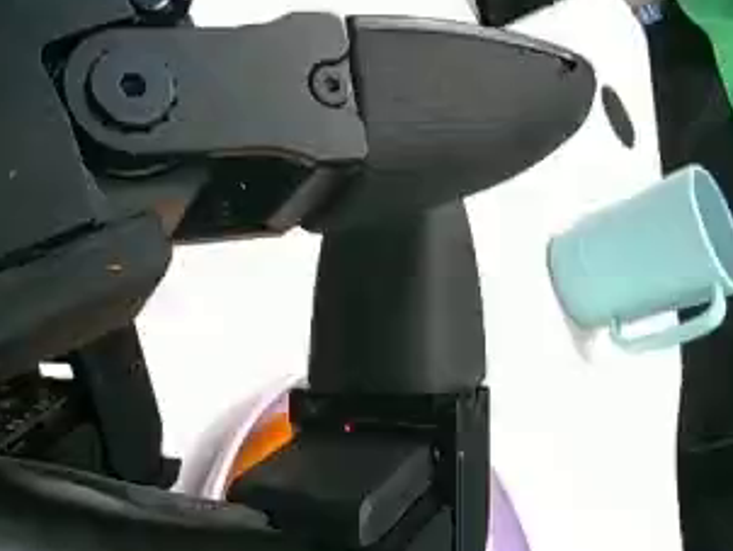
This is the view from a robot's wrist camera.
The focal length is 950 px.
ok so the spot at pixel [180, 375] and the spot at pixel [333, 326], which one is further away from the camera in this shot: The spot at pixel [180, 375].
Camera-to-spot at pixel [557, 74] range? 3.8 inches.
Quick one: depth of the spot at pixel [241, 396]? 12.3 inches.
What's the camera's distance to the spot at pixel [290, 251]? 14.5 inches.
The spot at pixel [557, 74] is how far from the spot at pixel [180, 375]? 8.7 inches.
